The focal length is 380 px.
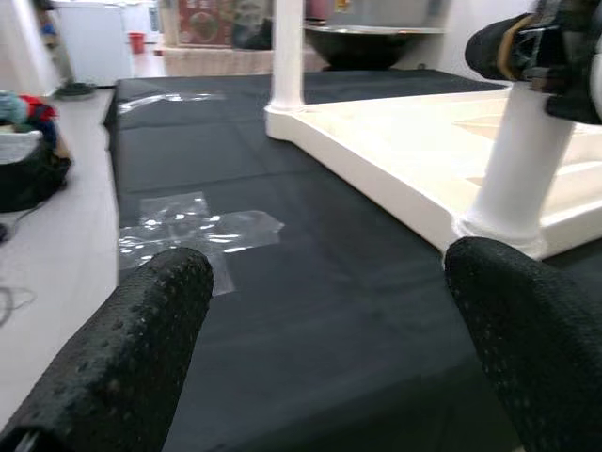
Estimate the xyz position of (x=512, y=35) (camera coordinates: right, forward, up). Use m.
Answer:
(0.108, 0.199, 0.099)

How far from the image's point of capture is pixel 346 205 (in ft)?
1.20

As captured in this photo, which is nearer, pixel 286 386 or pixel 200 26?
pixel 286 386

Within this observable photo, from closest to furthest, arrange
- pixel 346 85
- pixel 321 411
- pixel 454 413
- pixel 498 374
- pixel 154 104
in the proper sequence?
pixel 498 374, pixel 321 411, pixel 454 413, pixel 154 104, pixel 346 85

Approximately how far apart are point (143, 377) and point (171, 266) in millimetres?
26

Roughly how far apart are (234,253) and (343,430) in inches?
5.91

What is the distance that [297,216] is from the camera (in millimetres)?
343

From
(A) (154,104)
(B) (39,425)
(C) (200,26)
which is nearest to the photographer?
(B) (39,425)

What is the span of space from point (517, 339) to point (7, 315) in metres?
1.43

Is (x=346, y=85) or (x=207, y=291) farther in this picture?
(x=346, y=85)

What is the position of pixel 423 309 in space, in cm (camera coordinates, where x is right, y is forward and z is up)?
(7.6, 24.7, -5.5)

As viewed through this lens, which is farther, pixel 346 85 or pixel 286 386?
pixel 346 85

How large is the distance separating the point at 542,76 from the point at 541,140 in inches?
1.60

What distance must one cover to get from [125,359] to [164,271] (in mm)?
23

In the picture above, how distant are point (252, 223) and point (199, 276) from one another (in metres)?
0.24

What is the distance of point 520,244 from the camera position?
0.23 meters

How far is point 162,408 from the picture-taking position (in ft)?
0.23

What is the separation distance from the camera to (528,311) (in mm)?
70

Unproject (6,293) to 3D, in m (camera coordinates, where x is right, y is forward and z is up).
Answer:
(-0.955, 1.201, -0.222)

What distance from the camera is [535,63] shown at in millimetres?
189

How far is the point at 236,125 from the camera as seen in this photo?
0.56 metres

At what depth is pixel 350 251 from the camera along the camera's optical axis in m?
0.30

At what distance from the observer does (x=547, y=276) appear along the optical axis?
0.07 metres
